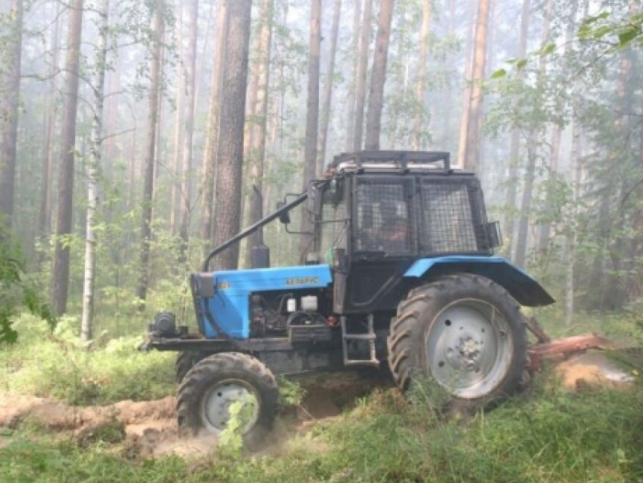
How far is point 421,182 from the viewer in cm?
505

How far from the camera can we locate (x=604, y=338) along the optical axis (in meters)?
5.89

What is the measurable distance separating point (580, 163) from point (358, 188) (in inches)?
519

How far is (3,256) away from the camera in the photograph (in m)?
1.63

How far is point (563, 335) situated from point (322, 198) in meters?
6.05

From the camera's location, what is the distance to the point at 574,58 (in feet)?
36.3

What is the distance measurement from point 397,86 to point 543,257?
52.2 ft

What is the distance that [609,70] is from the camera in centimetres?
1995

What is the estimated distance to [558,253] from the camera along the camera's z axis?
10.9 metres

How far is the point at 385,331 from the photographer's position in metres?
5.13

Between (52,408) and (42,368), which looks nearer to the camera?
(52,408)

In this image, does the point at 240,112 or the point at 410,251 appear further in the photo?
the point at 240,112

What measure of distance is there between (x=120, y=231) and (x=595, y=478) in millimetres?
7037

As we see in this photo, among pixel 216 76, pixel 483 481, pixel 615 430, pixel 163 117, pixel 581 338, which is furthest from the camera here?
pixel 163 117

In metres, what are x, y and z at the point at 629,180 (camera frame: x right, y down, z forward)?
(6.53, -1.29, 11.04)

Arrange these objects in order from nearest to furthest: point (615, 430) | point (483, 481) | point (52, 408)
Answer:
point (483, 481), point (615, 430), point (52, 408)

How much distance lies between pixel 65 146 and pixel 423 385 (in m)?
9.61

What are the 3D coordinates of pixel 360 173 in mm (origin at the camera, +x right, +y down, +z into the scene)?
(378, -671, 4884)

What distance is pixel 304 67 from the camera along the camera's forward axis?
1605 cm

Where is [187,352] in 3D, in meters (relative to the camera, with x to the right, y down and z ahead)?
(-1.49, 1.23, 5.19)

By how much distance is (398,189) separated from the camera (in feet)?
16.3

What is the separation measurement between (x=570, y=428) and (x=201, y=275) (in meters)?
3.48

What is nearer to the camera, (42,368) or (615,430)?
(615,430)
